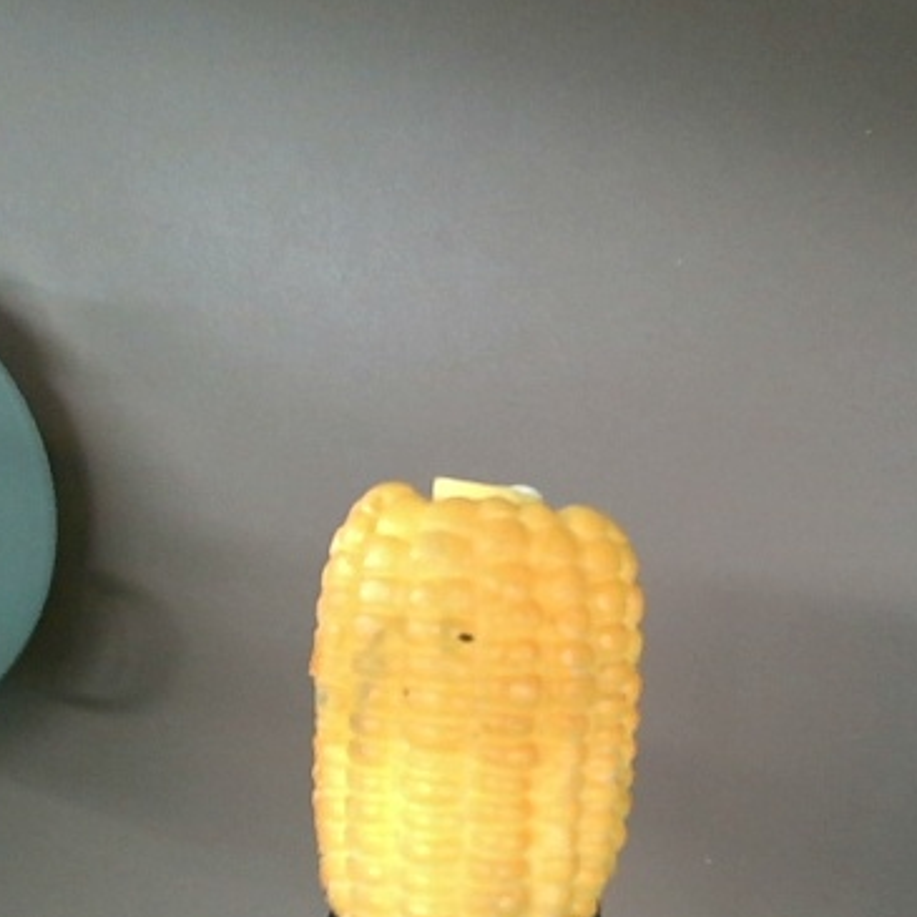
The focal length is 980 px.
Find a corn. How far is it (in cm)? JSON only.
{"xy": [476, 649], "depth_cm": 12.3}
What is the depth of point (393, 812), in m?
0.125
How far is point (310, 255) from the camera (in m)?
0.464
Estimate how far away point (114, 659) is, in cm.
51.3
